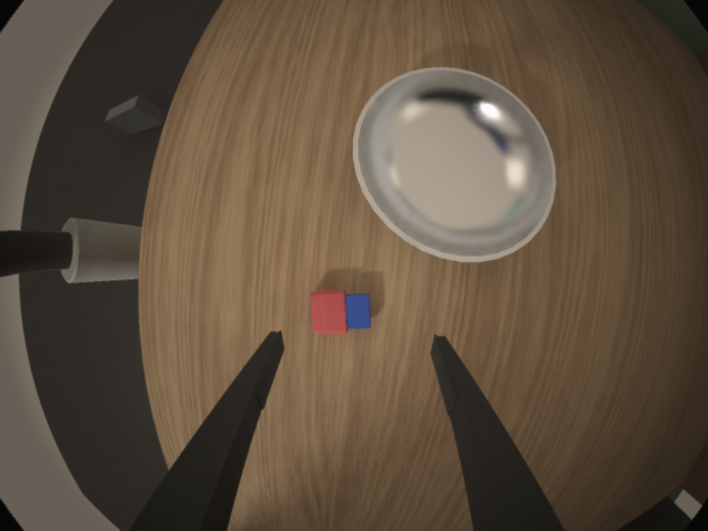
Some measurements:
[request] Camera distance of the bowl at <454, 164>?
[reply] 0.163 metres
[request] which one is more distant the surface at <504, 70> or the surface at <374, 102>
[reply] The surface at <504, 70>
[request] Give the 3D distance separating the bowl at <454, 164> and the plug at <339, 311>.
[reply] 0.126 metres
[request] What's the z-distance of the plug at <339, 311> from the camera?
[reply] 0.167 metres
[request] I want the depth gap: how far behind the surface at <603, 180> is the surface at <248, 34>?
[reply] 0.040 metres
[request] How far does the surface at <504, 70> sit from the surface at <588, 337>?
[reply] 0.241 metres
[request] Under 0.08 metres from the camera, the surface at <588, 337>? Yes or no?
[reply] No
